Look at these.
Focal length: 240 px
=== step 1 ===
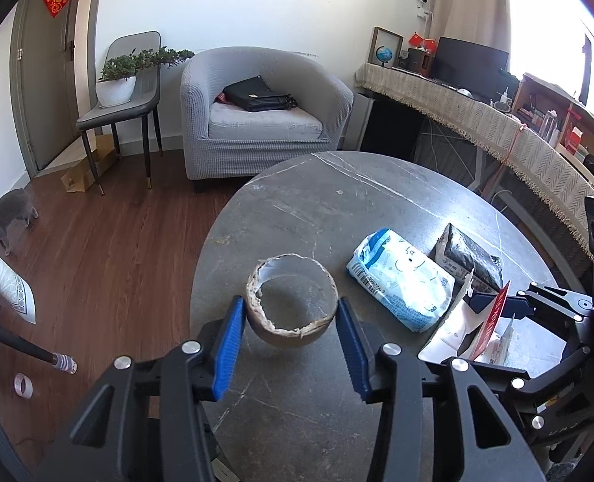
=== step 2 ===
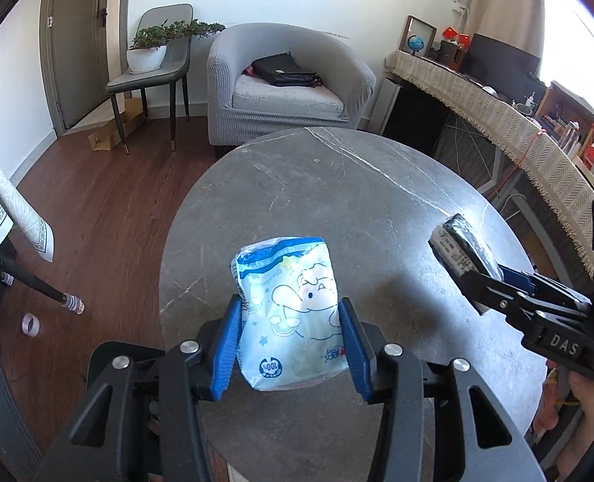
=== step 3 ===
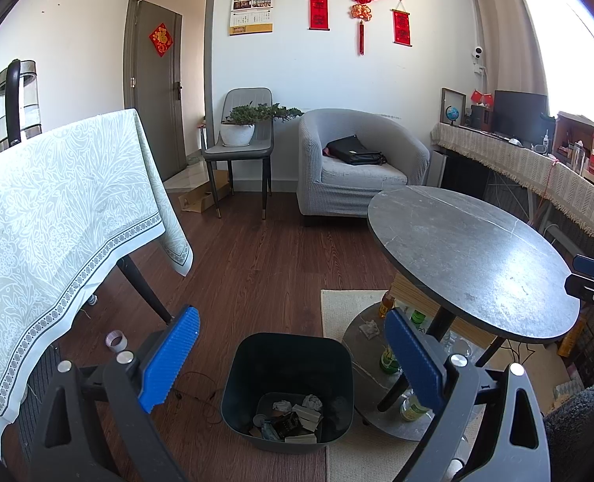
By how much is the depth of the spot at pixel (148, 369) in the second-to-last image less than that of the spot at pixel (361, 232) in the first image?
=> 13.8 centimeters
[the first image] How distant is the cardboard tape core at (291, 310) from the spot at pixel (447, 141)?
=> 162.3 centimeters
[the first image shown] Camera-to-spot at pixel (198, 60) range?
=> 78.4 centimeters
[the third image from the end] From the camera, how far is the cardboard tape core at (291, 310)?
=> 13.9 centimeters
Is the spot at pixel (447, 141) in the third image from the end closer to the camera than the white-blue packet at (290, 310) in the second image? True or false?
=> false
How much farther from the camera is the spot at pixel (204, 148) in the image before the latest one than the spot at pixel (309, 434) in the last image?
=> 68.1 centimeters
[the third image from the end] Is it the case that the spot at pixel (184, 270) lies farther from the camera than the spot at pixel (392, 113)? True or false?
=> false
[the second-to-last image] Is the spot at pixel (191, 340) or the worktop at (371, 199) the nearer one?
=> the spot at pixel (191, 340)
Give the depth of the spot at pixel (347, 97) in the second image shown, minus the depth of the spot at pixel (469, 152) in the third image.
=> -25.8 centimeters
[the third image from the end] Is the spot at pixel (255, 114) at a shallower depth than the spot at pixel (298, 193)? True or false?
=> false
